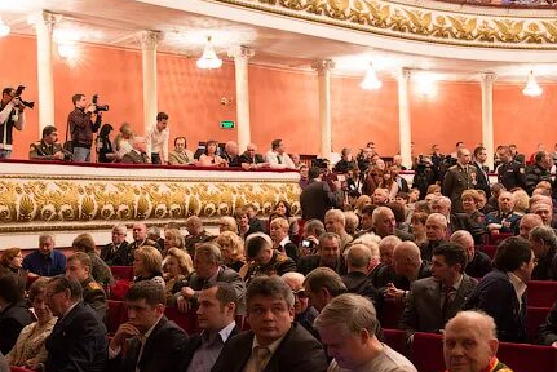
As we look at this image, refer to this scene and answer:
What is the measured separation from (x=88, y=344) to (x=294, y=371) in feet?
5.36

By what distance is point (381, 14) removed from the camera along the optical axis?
15848mm

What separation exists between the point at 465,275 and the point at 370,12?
37.8ft

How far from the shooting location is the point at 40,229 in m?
9.80

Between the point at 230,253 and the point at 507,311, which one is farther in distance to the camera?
the point at 230,253

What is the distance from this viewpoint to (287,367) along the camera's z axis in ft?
10.8

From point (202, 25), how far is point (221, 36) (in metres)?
0.95

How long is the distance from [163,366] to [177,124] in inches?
472

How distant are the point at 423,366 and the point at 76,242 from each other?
3533mm

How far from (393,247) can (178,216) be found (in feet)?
20.3

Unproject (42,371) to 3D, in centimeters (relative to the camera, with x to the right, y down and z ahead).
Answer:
(-126, 100, 471)

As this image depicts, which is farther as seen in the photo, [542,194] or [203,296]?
[542,194]

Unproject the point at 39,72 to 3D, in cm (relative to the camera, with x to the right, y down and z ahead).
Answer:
(-333, -157, 1255)

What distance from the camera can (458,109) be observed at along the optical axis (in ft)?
64.3

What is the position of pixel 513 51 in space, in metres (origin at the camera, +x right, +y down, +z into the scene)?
(4.79, -2.74, 17.60)

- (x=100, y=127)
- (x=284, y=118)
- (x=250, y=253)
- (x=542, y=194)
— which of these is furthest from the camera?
(x=284, y=118)

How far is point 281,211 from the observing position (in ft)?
28.9

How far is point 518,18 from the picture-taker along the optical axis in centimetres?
1759

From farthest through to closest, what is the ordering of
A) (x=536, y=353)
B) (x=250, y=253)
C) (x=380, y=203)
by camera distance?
(x=380, y=203) → (x=250, y=253) → (x=536, y=353)

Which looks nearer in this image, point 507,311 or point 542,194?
point 507,311

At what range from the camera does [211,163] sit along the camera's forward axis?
1251cm

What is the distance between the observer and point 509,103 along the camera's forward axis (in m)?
20.0

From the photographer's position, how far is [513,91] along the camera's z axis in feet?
65.7
